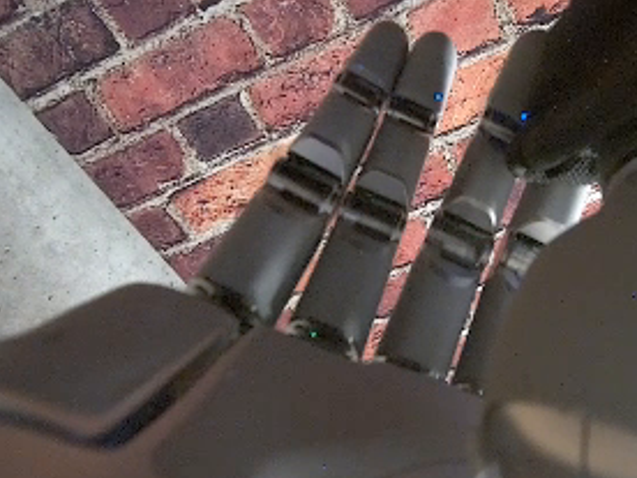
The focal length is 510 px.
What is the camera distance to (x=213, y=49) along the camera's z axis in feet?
1.97

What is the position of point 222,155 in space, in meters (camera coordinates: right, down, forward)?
(-0.105, -0.092, 0.669)

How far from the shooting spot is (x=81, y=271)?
0.80 metres

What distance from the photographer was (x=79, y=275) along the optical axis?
78.8 cm

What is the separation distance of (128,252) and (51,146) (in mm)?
166

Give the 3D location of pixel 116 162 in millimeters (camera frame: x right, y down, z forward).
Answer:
(-228, -84, 700)

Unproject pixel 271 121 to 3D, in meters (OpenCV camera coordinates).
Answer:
(-0.046, -0.126, 0.630)

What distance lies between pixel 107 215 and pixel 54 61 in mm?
263

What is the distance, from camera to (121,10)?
60.0cm

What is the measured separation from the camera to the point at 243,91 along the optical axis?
0.62m

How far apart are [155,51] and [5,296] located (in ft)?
1.03

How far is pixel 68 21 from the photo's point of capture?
62.0 centimetres

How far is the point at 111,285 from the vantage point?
0.83m

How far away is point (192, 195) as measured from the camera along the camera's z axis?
706mm

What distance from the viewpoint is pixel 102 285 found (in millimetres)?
816
